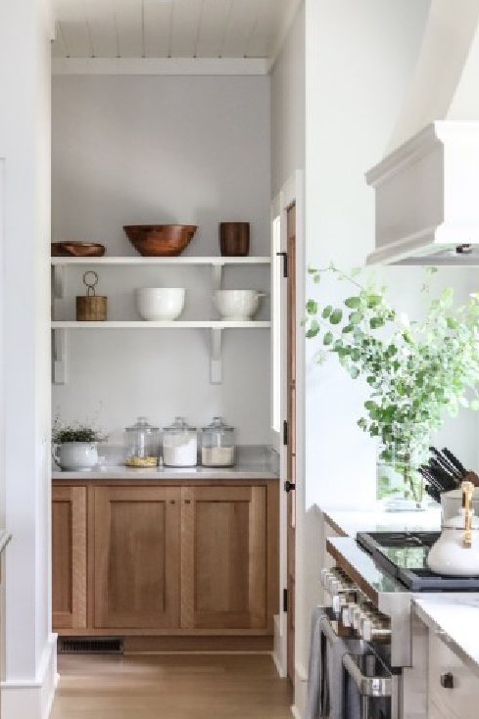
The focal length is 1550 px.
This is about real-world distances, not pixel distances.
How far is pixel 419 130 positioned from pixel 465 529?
3.33 ft

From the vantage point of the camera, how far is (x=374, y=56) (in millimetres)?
5685

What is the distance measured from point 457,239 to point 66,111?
13.9 ft

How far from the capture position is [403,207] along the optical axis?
4334 millimetres

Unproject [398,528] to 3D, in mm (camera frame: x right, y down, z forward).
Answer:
(499, 533, 4912)

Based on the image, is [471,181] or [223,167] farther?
[223,167]

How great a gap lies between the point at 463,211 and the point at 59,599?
388 centimetres

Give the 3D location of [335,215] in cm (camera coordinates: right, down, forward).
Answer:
(35, -52, 567)

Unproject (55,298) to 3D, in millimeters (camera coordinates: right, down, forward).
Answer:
(-919, -306, 7721)

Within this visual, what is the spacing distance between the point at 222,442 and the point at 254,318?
0.63 metres

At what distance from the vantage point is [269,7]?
6325 mm

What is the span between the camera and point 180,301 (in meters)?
7.47

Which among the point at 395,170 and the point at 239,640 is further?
the point at 239,640

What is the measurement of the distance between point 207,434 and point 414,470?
2.14 meters

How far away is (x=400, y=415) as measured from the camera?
5.30m

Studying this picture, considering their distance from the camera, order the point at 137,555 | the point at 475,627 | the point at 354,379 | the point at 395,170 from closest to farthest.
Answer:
the point at 475,627 → the point at 395,170 → the point at 354,379 → the point at 137,555

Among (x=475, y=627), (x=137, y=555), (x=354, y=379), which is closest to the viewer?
(x=475, y=627)

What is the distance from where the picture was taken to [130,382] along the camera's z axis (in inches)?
302

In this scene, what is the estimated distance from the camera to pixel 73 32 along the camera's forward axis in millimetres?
6896

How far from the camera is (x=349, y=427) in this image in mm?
5659

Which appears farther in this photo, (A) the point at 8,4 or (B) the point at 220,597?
(B) the point at 220,597

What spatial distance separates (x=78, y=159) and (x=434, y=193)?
4056mm

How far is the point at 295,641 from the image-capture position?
20.1ft
